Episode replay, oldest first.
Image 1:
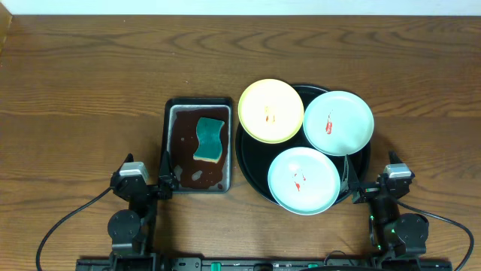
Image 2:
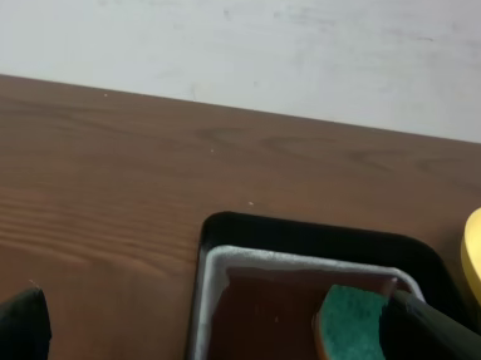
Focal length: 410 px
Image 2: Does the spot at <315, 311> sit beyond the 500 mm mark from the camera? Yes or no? No.
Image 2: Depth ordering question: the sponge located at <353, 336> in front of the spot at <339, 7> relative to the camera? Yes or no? Yes.
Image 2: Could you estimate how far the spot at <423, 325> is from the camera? ~80 mm.
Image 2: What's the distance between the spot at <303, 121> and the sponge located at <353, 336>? ~393 mm.
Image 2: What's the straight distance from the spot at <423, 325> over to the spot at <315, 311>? ~232 mm.
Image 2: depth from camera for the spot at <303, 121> ~618 mm.
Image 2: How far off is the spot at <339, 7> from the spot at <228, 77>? ~174 mm.
